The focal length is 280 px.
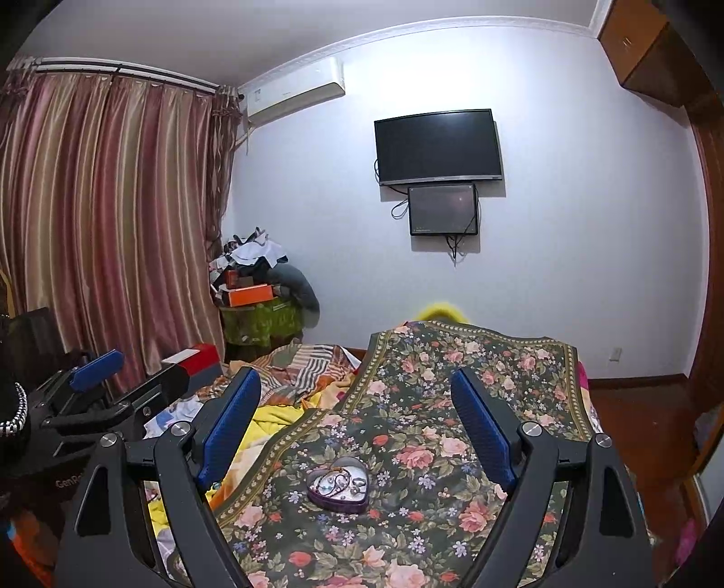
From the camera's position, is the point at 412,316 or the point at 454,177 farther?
the point at 412,316

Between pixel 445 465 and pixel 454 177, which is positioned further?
pixel 454 177

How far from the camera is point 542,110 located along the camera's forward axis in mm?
1043

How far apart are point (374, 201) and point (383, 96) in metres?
0.72

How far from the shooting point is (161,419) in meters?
0.75

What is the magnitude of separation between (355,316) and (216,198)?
4.652 ft

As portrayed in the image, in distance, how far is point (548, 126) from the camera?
1062 mm

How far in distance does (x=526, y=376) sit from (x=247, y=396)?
84.2 cm

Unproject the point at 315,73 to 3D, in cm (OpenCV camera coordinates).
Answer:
(-25.3, -154.1, 143.3)

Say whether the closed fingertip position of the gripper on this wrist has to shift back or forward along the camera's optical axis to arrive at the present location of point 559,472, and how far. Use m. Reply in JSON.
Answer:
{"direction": "back", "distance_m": 0.071}

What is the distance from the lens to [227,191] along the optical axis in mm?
2011

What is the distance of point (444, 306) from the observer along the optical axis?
1588mm

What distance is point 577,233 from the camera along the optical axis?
45.05 inches

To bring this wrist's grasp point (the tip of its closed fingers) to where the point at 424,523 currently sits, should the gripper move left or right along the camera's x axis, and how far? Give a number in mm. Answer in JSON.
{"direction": "right", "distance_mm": 99}

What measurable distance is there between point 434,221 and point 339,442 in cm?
126.6

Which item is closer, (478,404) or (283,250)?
(478,404)

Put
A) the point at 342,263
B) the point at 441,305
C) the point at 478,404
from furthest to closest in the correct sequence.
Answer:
the point at 342,263
the point at 441,305
the point at 478,404

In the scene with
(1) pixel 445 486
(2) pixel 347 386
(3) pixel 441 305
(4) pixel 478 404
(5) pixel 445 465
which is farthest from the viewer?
(3) pixel 441 305

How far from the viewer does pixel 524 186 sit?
122.6 centimetres

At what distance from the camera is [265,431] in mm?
584

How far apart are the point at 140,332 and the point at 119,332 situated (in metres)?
0.15

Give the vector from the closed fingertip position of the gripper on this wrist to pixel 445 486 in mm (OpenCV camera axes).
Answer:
(138, 244, 207)

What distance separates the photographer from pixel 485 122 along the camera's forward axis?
3.851 feet

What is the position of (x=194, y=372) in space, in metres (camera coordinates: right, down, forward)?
(-0.717, 0.332, 1.097)

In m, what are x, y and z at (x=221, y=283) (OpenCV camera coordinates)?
(-0.897, -0.109, 1.760)

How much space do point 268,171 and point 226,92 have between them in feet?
2.92

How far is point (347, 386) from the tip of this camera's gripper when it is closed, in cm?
75.0
